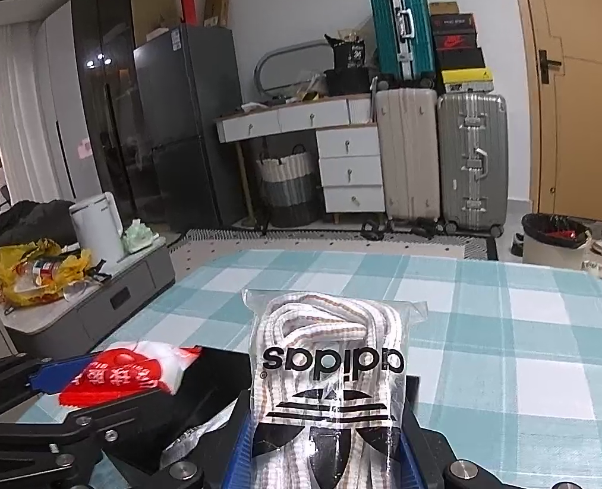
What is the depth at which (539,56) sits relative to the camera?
5.291 feet

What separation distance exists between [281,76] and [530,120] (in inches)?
61.94

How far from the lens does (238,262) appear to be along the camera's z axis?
0.634 metres

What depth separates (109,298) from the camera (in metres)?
0.952

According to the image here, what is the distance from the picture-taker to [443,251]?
161.7 centimetres

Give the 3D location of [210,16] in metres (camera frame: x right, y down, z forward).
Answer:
(-0.675, -1.719, 2.271)

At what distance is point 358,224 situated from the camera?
210.5 centimetres

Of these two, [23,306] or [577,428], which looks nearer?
[577,428]

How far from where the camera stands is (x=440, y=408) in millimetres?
265

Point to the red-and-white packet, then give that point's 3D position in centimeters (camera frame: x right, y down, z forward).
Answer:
(127, 374), at (-8.7, 6.0, 15.7)

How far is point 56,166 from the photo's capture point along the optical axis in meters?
2.966

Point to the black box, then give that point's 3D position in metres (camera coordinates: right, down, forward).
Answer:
[216,376], at (-0.070, 0.106, 0.278)

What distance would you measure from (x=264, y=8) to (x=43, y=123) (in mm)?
2363

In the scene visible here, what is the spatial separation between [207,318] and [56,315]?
24.29 inches

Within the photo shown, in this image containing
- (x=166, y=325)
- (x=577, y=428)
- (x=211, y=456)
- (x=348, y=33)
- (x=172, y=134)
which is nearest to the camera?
(x=211, y=456)

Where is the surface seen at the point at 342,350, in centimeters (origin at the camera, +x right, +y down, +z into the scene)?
(1.3, 3.2, 10.8)

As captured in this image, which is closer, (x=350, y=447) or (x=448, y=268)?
(x=350, y=447)

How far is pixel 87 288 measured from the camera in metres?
0.907

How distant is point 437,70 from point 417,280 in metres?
1.604
